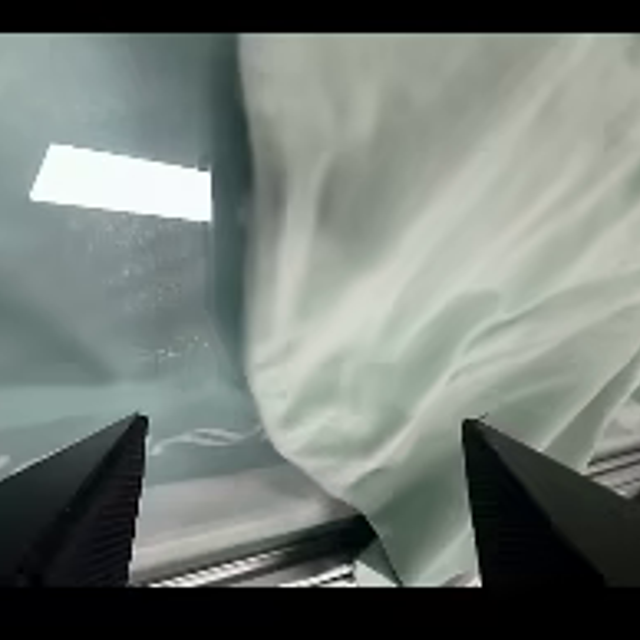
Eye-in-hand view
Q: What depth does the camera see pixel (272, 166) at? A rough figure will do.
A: I'd say 0.15m.
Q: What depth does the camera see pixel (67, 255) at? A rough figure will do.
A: I'd say 0.14m.
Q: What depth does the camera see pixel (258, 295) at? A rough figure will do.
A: I'd say 0.18m.
